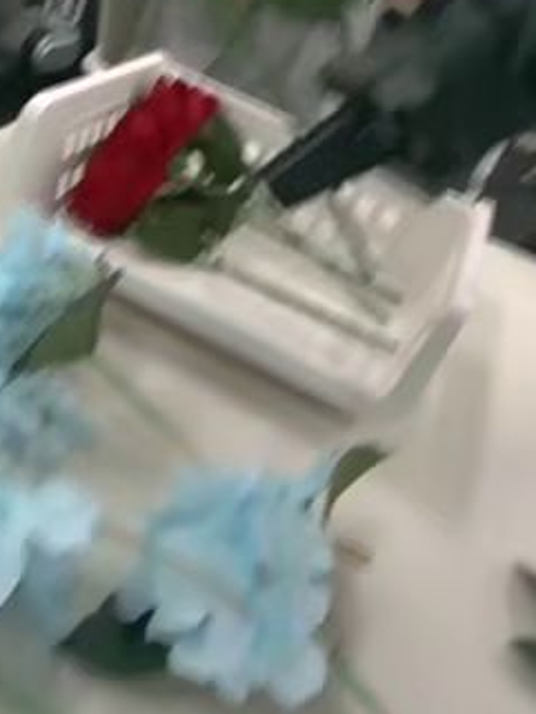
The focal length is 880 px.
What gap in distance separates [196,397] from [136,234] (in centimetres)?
18.1

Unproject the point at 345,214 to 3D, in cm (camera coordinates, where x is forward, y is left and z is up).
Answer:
(84.5, -7.5, 13.9)

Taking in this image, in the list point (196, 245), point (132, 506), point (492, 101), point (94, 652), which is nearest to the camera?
point (492, 101)

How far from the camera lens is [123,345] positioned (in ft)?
2.10

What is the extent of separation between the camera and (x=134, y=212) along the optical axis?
2.372ft

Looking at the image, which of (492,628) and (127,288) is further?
(127,288)

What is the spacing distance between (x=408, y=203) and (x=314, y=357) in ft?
0.68

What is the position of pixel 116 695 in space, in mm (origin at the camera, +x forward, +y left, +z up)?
(426, 72, -158)

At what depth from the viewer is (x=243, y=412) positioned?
632mm

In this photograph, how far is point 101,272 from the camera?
1.814 feet

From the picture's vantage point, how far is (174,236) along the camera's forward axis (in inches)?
28.84

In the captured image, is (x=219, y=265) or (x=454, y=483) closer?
(x=454, y=483)

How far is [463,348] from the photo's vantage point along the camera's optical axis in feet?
2.73

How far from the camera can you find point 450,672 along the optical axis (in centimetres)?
51.6

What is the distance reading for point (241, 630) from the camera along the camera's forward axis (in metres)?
0.40

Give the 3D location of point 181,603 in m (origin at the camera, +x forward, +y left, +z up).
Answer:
(0.421, 0.041, -0.114)

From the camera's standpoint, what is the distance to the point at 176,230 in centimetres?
73.7

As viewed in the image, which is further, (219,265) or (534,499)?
(219,265)

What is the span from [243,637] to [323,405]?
0.958ft

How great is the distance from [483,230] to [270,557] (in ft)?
1.43

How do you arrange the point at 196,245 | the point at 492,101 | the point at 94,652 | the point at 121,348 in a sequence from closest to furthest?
the point at 492,101
the point at 94,652
the point at 121,348
the point at 196,245

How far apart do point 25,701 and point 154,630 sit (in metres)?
0.07

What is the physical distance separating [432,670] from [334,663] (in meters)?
0.06
